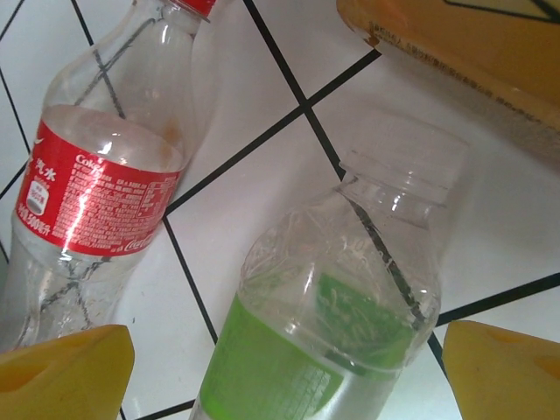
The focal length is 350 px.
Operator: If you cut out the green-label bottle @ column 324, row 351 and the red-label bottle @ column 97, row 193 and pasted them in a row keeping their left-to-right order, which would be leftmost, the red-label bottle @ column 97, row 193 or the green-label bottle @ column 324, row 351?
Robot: the red-label bottle
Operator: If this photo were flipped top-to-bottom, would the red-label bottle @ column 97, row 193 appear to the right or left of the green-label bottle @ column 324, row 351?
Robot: left
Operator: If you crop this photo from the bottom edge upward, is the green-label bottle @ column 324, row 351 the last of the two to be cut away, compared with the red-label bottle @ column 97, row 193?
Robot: no
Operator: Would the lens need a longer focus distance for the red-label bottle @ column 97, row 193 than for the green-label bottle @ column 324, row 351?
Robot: yes
